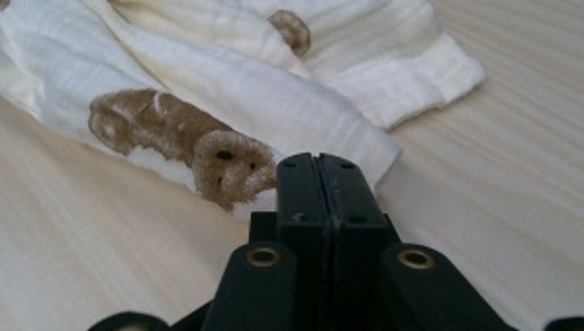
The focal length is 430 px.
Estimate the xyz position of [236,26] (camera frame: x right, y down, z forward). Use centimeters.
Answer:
(-2.2, -5.6, 16.8)

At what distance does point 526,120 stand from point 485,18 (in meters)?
0.059

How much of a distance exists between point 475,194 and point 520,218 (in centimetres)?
1.7

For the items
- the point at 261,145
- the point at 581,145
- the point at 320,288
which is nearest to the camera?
the point at 320,288

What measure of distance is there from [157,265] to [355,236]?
10.0 centimetres

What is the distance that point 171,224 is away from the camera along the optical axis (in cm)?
15.9

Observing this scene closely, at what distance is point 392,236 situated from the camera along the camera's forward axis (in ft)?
0.262

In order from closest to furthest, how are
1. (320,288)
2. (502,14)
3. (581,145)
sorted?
(320,288) < (581,145) < (502,14)

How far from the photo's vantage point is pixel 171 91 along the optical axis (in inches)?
5.83

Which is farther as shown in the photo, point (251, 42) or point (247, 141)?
point (251, 42)

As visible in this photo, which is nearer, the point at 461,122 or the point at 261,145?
the point at 261,145

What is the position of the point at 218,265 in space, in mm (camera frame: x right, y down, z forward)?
(-26, 36, 151)

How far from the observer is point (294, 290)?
6.4cm

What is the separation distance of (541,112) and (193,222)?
0.148 meters

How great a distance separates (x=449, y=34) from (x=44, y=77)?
0.572 feet

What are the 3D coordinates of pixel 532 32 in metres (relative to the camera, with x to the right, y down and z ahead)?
(0.111, -0.062, 0.201)

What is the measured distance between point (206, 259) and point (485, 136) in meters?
0.119

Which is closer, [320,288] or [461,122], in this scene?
[320,288]

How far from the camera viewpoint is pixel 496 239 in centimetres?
15.3

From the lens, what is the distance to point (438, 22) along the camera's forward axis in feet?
0.624

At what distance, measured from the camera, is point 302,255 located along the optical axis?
77 millimetres

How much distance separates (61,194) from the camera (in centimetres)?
16.6

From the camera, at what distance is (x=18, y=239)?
0.157 meters
